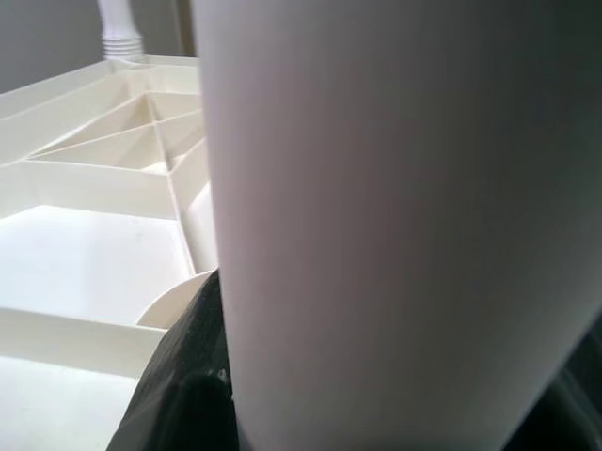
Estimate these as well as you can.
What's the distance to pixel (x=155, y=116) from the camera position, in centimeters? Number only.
38
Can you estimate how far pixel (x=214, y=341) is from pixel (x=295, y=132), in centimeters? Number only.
4
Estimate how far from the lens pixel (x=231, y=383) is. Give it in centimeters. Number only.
6
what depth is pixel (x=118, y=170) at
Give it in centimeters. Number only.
24
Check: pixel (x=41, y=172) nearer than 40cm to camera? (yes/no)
yes
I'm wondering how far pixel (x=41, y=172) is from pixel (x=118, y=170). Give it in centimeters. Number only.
5
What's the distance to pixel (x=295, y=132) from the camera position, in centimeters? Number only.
5
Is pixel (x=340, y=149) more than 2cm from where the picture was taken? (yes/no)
yes
